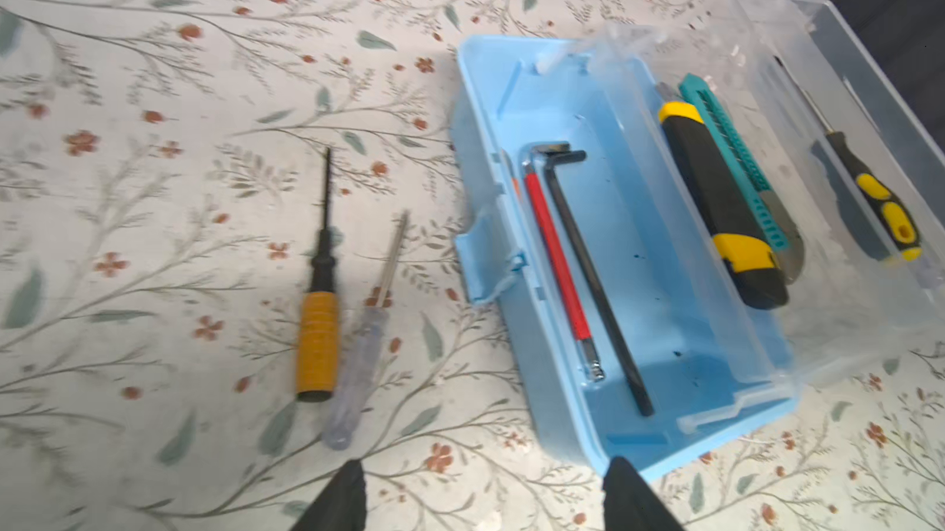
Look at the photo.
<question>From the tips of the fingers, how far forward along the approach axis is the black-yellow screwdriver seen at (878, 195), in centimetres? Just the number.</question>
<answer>15.3</answer>
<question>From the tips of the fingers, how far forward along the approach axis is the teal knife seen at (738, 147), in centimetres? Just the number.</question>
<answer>22.3</answer>
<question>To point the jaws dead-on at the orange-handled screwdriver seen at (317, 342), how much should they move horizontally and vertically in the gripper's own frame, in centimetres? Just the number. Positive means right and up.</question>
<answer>[-8.8, -4.8]</answer>
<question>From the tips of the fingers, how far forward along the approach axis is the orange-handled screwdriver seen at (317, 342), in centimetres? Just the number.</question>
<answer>11.2</answer>
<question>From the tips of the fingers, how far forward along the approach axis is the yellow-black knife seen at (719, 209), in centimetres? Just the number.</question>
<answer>16.7</answer>
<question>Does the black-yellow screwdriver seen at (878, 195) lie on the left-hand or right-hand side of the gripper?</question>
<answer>right</answer>
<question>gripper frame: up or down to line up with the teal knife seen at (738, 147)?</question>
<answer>up</answer>
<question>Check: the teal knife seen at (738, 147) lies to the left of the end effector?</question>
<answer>No.</answer>
